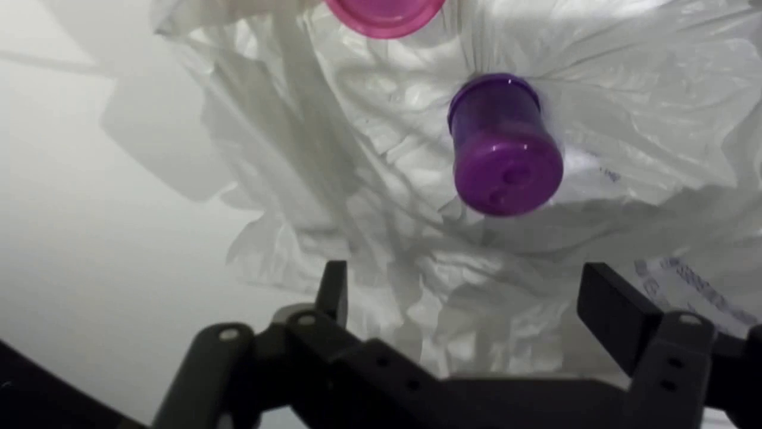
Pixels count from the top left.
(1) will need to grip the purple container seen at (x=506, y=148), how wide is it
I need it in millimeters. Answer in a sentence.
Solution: Measured across, the purple container seen at (x=506, y=148) comes to 41 mm.
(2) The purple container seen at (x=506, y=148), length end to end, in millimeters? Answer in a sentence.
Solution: At its longest, the purple container seen at (x=506, y=148) measures roughly 69 mm.
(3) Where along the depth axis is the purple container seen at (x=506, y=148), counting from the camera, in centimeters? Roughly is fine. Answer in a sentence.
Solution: The distance from the camera to the purple container seen at (x=506, y=148) is 18 cm.
